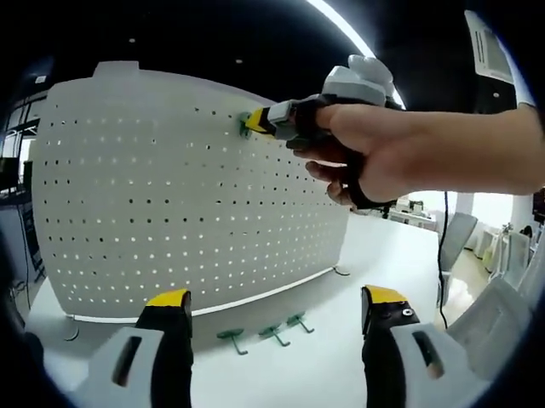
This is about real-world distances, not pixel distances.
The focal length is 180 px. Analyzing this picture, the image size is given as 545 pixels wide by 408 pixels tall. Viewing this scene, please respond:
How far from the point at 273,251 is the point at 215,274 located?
4.89 inches

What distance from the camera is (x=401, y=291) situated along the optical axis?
1.226 feet

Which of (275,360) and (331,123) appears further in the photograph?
(275,360)

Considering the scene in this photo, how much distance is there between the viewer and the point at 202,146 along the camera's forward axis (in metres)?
0.224

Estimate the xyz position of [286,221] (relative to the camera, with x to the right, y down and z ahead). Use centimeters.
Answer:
(2.3, 2.7, 35.3)

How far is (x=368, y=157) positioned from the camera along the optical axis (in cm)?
12.6

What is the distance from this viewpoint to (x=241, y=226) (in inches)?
11.44

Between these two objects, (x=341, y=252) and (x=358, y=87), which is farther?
(x=341, y=252)

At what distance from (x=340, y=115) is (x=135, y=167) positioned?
23.4cm

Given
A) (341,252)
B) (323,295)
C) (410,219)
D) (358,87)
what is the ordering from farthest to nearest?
(410,219) > (341,252) > (323,295) > (358,87)

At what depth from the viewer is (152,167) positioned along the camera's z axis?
0.187 metres

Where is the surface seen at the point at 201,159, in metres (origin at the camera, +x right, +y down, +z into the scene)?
(-0.101, -0.067, 0.228)

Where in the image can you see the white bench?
(375, 255)

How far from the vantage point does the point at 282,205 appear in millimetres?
337

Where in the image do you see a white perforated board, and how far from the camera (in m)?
(187,186), 0.224 m

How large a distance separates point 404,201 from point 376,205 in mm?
4073

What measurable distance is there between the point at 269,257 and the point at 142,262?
9.11 inches

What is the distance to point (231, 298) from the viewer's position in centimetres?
30.5

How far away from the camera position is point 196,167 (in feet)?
0.742
